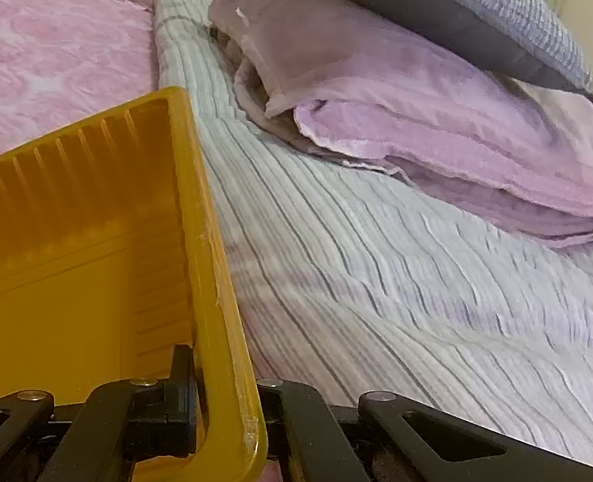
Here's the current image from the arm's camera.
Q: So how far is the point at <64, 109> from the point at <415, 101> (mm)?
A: roughly 406 millimeters
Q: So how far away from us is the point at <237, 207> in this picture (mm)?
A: Roughly 375 millimeters.
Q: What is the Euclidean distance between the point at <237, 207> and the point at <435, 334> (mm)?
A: Best guess: 175 millimeters.
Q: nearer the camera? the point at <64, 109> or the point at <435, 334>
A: the point at <435, 334>
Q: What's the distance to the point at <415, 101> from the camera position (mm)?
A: It's roughly 461 millimeters from the lens.
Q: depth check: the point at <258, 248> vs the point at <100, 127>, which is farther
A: The point at <258, 248>, it's more distant.
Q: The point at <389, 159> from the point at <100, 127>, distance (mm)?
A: approx 303 millimeters
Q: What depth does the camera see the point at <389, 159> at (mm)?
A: 490 millimeters from the camera.
